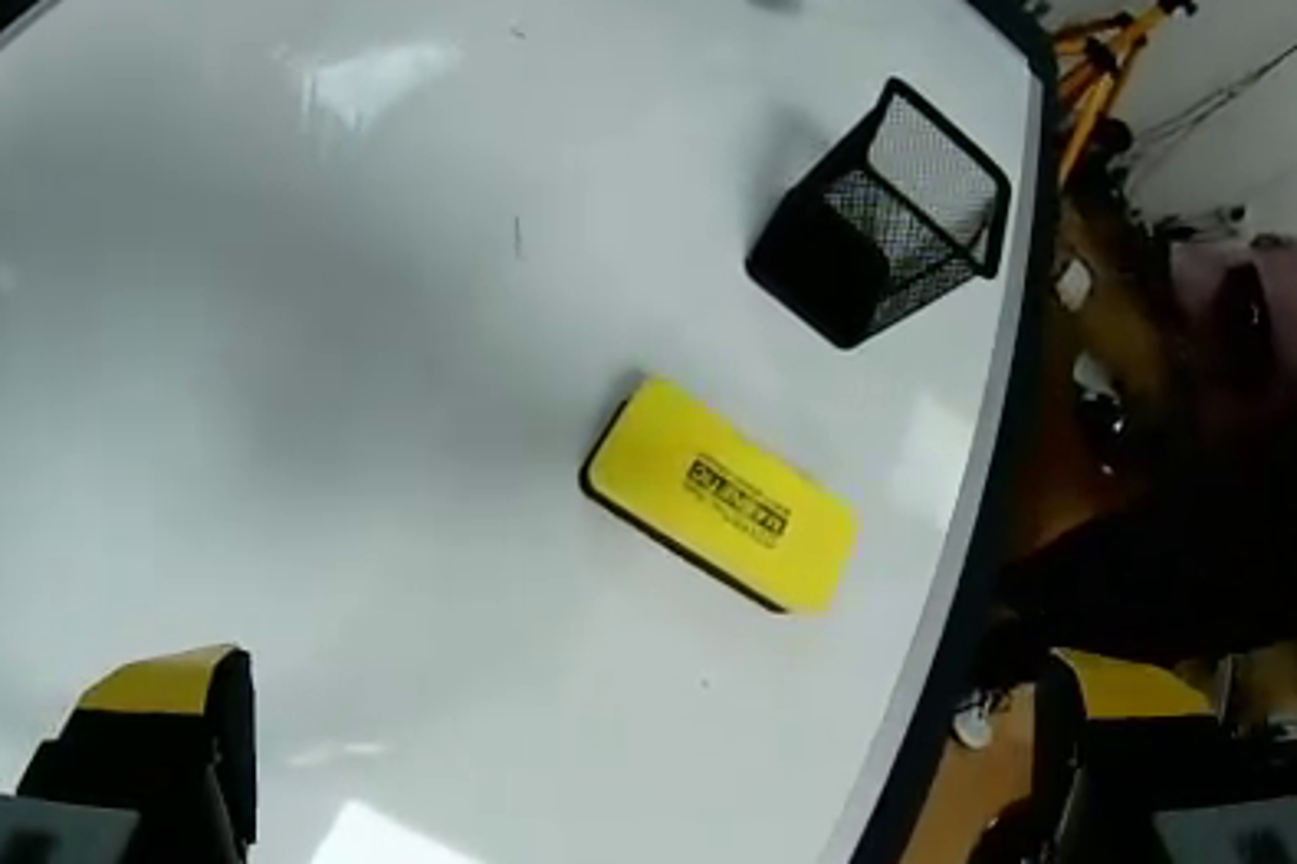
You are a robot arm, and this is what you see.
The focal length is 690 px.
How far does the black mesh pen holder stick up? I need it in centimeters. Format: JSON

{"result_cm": 10.0}

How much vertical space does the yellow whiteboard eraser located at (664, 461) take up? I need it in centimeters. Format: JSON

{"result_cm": 2.5}

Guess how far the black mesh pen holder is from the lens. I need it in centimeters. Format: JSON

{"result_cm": 25.0}

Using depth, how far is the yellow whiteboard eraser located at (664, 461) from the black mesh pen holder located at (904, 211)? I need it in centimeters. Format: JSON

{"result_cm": 13.4}

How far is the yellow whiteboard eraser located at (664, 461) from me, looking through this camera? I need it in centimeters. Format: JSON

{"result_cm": 26.2}

